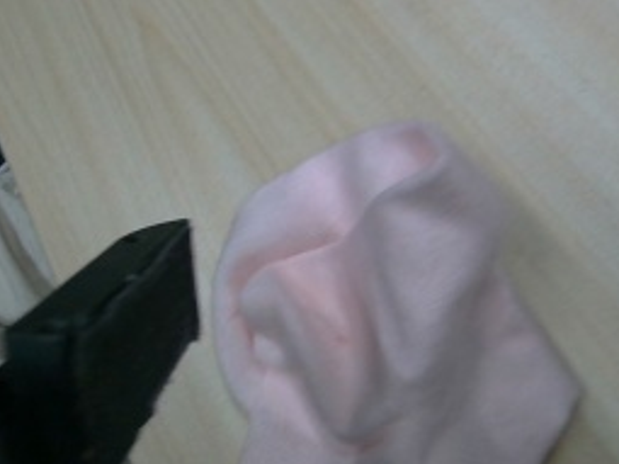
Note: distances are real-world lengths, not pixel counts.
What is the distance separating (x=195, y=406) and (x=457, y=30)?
0.139 m

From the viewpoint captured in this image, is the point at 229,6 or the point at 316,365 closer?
the point at 316,365

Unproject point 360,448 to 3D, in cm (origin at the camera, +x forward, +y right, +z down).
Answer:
(13.0, 1.3, 5.3)

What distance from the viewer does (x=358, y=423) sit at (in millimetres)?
128

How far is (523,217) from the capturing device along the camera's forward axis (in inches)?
5.52

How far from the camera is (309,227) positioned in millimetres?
151

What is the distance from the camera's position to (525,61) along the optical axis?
153mm

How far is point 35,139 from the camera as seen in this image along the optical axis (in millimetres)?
201

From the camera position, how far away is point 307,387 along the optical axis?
0.450 ft

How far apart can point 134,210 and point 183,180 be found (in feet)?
0.061

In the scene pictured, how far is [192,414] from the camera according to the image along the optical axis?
0.155 meters

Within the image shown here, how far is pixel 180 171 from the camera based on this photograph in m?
0.179

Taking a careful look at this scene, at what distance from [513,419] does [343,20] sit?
0.439 feet

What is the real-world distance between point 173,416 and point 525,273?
106 mm

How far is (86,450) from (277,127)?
124 mm

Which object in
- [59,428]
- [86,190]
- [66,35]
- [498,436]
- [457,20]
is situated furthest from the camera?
[66,35]

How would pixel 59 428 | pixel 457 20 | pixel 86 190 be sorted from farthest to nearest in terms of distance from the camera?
1. pixel 86 190
2. pixel 457 20
3. pixel 59 428

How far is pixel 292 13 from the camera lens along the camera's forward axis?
0.184 m

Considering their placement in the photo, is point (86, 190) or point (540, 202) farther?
point (86, 190)

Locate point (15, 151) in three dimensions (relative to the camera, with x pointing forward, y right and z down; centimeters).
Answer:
(20.2, -10.5, -2.9)

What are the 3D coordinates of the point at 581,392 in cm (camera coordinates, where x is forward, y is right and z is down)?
(12.6, 6.8, 4.0)

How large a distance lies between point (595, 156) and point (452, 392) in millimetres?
76

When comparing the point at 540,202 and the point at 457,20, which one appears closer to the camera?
the point at 540,202
